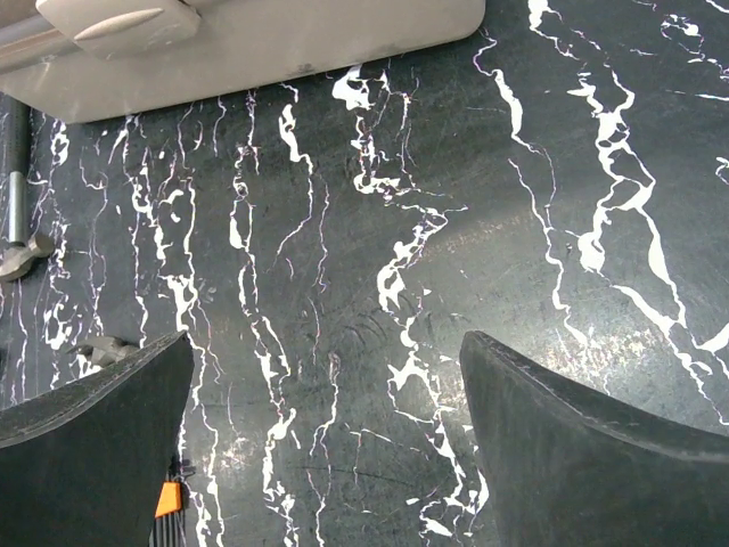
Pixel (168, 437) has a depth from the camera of 0.13 m.
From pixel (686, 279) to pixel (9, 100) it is 0.66 m.
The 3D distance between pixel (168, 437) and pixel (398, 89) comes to 0.27 m.
